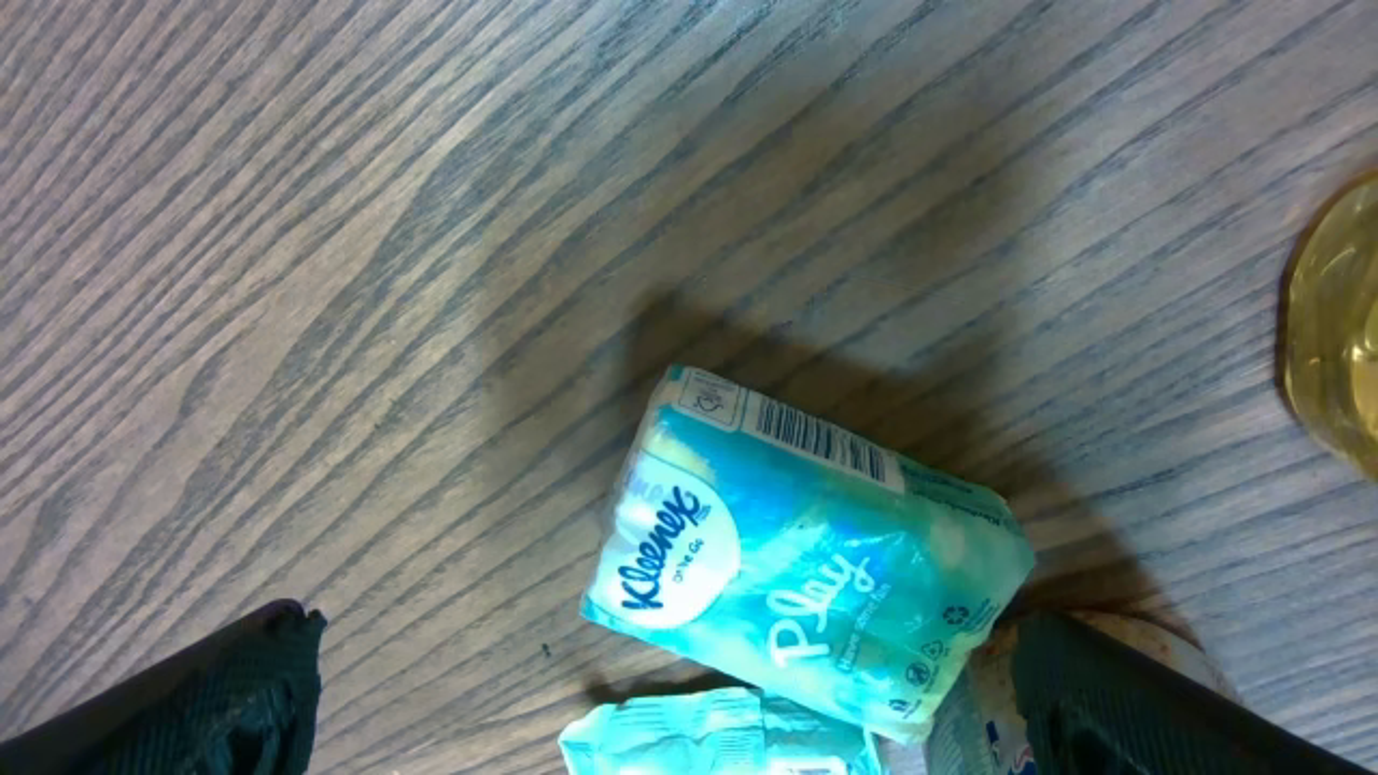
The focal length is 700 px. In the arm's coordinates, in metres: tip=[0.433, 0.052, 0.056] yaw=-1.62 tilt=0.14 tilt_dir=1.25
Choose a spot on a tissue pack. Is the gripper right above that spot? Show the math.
Tissue pack: at (797, 562)
Where the gripper would land: (708, 506)
Offset right in the image ~ 0.017 m
Offset up in the image ~ -0.010 m
Image right, in the arm's axes = (cos(yaw), sin(yaw)) = (cos(-1.62), sin(-1.62)) = (-0.049, -0.999)
Image up, in the arm's axes = (-sin(yaw), cos(yaw)) = (0.999, -0.049)
Move = offset right * image right + offset up * image up = 0.017 * (-0.049, -0.999) + (-0.010) * (0.999, -0.049) = (-0.011, -0.016) m
New position = tip + move = (0.433, 0.052) + (-0.011, -0.016) = (0.422, 0.036) m
Distance to move = sqrt((-0.011)**2 + (-0.016)**2) = 0.019 m
Lined up (within 0.02 m)? 0.019 < 0.02, so yes
